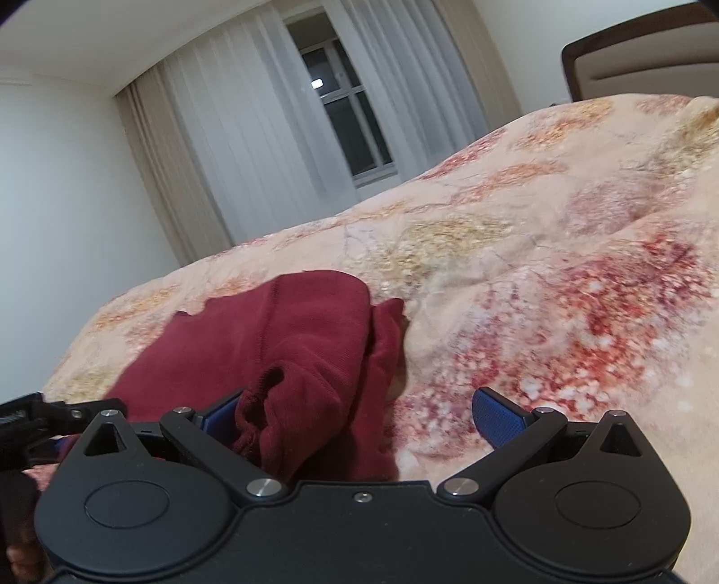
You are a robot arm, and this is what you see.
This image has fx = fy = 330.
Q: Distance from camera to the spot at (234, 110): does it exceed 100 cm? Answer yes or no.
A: Yes.
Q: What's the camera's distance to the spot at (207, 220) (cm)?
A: The camera is 254.0 cm from the spot at (207, 220).
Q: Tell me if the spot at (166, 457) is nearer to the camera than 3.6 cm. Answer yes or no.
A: No.
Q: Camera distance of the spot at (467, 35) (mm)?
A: I'd say 1969 mm.
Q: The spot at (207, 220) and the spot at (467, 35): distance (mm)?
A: It comes to 2683 mm.
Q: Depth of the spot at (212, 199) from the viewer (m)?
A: Roughly 2.511 m.
